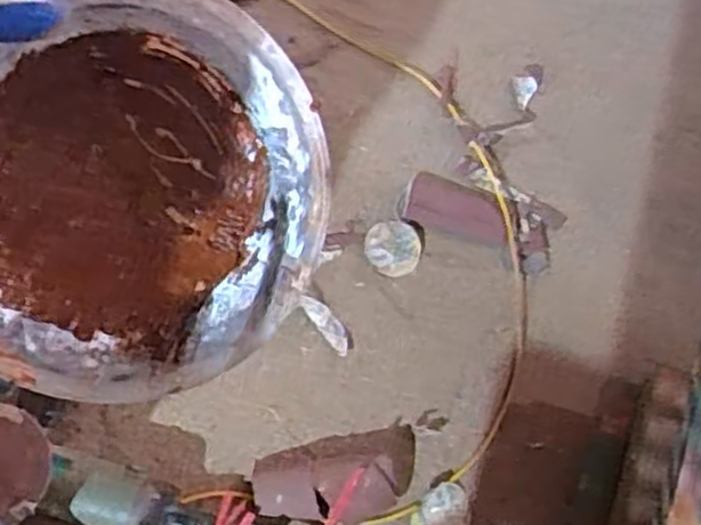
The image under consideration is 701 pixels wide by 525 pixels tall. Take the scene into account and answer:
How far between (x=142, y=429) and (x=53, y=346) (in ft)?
2.370

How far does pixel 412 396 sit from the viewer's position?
1.168 m

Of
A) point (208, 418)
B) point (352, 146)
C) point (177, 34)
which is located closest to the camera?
point (177, 34)

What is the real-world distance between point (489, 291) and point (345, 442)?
314mm

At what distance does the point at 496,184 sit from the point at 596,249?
0.181 metres

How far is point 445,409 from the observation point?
3.831ft

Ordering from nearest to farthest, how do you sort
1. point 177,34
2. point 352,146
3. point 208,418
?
point 177,34, point 208,418, point 352,146

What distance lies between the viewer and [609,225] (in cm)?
127.3

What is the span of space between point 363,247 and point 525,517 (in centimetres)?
44.7

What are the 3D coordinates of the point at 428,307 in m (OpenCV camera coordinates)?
(0.116, 0.067, 1.217)

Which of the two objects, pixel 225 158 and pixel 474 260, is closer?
pixel 225 158

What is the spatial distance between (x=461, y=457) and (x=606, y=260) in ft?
1.232

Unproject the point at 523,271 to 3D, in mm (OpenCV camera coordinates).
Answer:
(262, 13, 1246)

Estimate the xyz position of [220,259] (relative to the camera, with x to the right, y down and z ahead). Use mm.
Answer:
(-75, -2, 470)

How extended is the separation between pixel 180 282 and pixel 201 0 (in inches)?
6.34

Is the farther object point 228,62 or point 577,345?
point 577,345

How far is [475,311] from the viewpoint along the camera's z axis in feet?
4.010

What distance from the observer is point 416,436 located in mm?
1151

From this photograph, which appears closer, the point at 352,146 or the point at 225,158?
the point at 225,158

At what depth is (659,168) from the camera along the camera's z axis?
1.315 m

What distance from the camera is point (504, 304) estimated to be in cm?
122.8

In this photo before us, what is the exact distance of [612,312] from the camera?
4.048 ft

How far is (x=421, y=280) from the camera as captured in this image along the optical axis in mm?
1229
